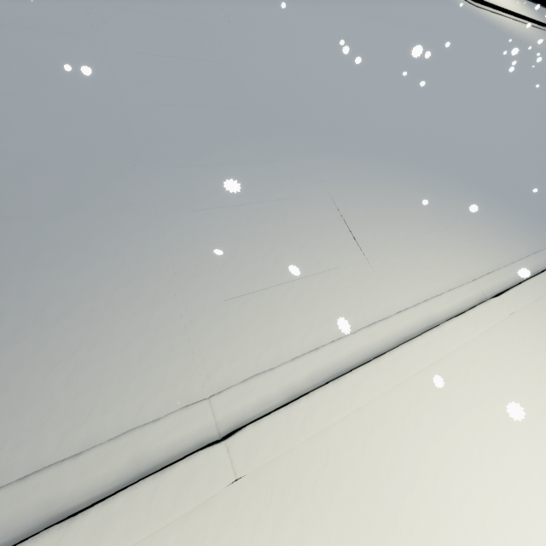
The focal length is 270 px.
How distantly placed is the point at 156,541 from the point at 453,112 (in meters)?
11.4

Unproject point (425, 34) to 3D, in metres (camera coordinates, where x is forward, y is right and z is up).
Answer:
(11.00, 6.14, 9.61)

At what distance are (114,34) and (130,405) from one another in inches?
250

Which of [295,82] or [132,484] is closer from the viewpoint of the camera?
[132,484]

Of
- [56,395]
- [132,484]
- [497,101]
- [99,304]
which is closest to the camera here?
[132,484]

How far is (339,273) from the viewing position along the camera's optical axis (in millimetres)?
4168

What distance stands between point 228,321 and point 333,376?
4.79 feet

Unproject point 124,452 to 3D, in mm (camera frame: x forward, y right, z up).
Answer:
(2432, -1318, -1600)

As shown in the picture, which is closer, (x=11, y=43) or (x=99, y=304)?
(x=99, y=304)

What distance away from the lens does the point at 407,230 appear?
514cm

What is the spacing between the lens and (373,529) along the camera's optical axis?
260cm

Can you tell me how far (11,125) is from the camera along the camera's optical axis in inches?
140

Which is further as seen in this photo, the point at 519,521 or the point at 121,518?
the point at 519,521

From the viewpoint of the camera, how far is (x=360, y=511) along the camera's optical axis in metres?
2.63

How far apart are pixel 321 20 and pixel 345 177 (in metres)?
6.60

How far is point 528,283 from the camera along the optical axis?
5098mm

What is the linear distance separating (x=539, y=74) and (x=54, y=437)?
22.7 m

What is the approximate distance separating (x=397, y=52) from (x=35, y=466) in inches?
509

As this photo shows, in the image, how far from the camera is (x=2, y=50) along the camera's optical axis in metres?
4.07

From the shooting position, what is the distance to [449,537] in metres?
2.77

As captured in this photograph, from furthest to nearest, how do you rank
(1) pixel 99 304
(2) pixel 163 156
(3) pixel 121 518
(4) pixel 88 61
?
(4) pixel 88 61 → (2) pixel 163 156 → (1) pixel 99 304 → (3) pixel 121 518

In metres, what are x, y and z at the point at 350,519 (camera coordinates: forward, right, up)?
(2.57, 0.73, -2.32)

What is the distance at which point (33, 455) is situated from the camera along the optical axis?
7.53 ft
